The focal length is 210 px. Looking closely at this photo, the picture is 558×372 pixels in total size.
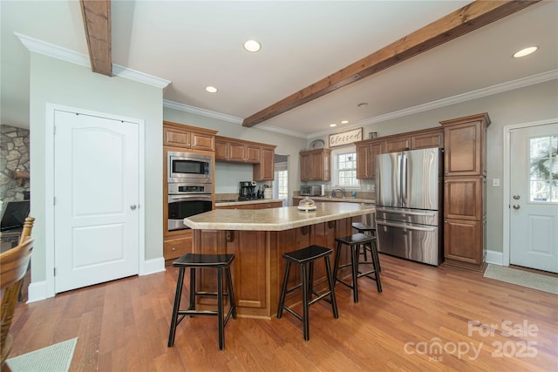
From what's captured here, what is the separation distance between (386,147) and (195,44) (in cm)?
372

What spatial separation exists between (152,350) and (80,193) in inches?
80.1

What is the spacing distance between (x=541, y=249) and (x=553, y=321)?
164 cm

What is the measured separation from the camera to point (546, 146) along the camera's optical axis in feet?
9.58

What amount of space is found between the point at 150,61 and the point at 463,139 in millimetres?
4503

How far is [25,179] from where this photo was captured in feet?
15.9

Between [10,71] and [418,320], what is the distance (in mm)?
5834

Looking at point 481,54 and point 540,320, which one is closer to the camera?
point 540,320

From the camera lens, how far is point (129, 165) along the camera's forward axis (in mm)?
2756

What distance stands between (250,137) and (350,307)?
4038mm

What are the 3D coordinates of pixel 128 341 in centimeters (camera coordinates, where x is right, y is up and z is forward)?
(-119, -123, 164)

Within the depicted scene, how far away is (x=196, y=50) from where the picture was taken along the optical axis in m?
2.34

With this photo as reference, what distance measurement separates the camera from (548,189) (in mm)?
2904

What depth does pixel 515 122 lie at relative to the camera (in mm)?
3115

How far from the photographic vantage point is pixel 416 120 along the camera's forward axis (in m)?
4.11

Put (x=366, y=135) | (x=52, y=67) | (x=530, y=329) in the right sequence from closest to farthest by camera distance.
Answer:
(x=530, y=329) → (x=52, y=67) → (x=366, y=135)

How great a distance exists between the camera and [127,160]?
2.74 metres

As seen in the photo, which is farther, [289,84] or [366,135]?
[366,135]

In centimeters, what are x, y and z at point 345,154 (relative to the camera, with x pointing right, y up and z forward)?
(175, 82, 543)

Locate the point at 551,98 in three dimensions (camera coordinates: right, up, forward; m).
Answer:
(3.76, 1.20, 2.86)

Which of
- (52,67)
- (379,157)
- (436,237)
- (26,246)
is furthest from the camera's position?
(379,157)

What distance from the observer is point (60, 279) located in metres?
2.35

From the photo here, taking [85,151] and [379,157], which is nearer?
[85,151]
